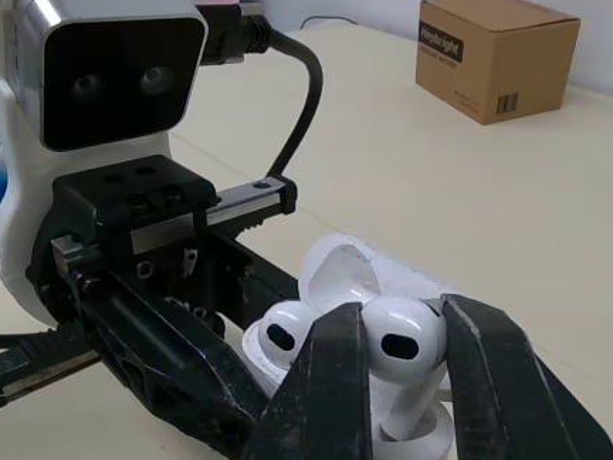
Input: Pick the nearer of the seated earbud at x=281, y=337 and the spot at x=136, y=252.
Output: The seated earbud at x=281, y=337 is nearer.
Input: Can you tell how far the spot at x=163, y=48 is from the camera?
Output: 14.6cm, roughly.
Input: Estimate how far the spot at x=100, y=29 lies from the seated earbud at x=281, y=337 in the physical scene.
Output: 8.1cm
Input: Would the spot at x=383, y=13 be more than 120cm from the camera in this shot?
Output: nope
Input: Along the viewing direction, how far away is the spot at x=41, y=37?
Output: That's 12.7cm.
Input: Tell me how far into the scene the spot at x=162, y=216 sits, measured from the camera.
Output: Approximately 15.8cm.
